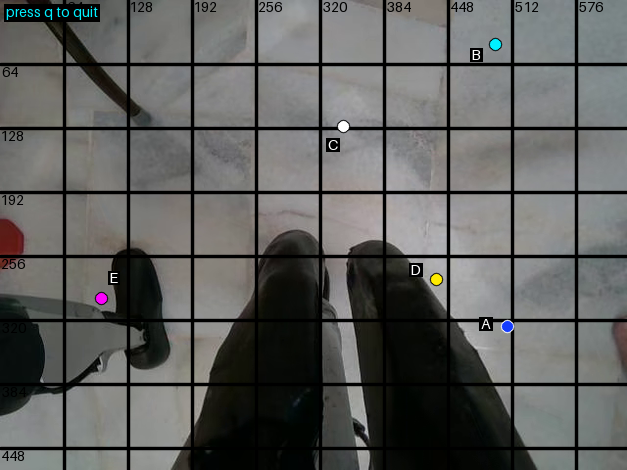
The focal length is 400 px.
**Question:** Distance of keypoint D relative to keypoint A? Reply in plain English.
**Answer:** Approximately 5.4 inches.

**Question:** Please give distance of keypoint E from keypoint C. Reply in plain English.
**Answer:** The distance is about 19.4 inches.

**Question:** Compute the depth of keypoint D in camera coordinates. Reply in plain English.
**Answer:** It's about 25.0 inches away.

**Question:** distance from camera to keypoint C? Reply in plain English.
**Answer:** Estimated at 24.6 inches.

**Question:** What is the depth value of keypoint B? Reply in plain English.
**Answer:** 23.7 inches or so.

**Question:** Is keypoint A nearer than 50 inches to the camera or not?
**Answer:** yes

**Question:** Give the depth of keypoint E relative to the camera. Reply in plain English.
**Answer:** Approximately 26.2 inches.

